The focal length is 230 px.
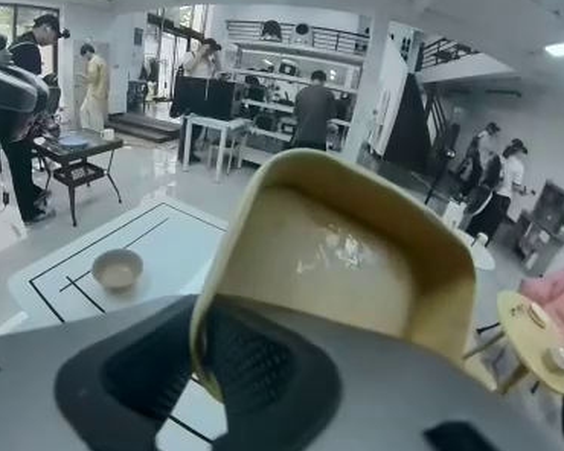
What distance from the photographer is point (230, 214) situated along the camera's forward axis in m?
2.292

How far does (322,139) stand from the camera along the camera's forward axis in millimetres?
2402

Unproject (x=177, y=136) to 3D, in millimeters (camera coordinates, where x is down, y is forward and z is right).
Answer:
(-1700, 3826, -1939)

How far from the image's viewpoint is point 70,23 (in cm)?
201.6

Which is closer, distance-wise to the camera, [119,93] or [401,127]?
[119,93]

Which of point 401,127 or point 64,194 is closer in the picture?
point 64,194

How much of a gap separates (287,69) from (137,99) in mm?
4237

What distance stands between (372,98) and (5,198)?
14.334 feet

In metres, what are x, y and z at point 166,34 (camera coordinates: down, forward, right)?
(-5.435, 4.502, -2.913)

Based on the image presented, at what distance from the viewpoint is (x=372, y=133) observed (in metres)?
5.473

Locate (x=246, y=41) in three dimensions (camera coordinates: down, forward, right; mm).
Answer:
(-2513, 2550, -332)

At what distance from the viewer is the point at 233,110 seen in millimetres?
2554

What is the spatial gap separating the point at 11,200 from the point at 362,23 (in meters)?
9.803

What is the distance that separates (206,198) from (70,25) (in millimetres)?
4618

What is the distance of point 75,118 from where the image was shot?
114.26 inches

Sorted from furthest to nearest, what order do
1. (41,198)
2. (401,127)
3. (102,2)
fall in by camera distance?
1. (401,127)
2. (102,2)
3. (41,198)

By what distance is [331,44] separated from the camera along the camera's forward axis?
262.02 inches

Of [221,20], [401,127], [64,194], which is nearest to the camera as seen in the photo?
[64,194]

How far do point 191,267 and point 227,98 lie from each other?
2429 mm

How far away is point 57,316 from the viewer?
0.308m

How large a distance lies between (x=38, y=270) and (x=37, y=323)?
0.508ft

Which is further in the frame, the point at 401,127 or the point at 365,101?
the point at 401,127

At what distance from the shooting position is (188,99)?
2.367 m
